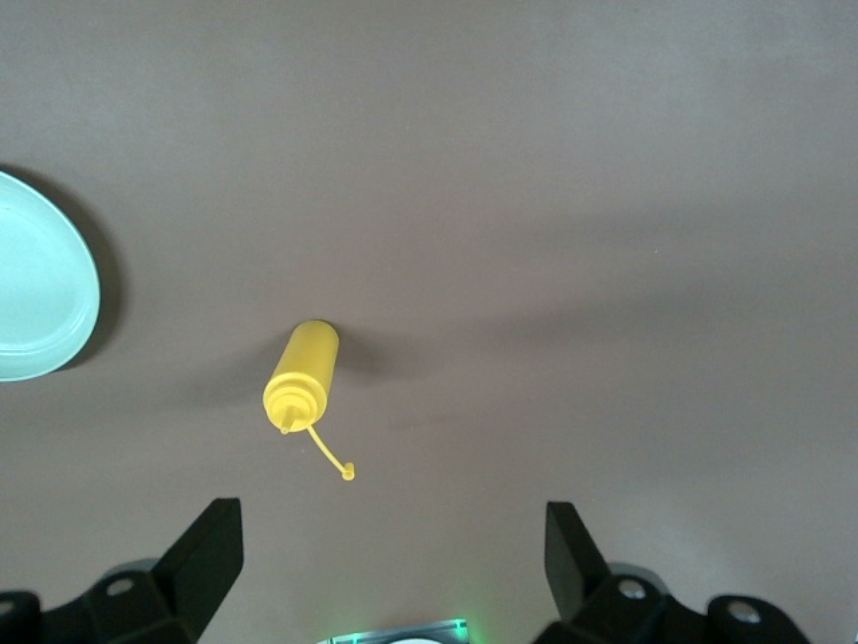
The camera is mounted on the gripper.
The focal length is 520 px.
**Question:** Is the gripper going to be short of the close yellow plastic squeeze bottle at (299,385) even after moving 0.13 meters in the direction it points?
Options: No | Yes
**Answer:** Yes

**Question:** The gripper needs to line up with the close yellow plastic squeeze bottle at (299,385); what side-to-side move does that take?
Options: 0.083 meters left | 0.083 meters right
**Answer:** 0.083 meters left

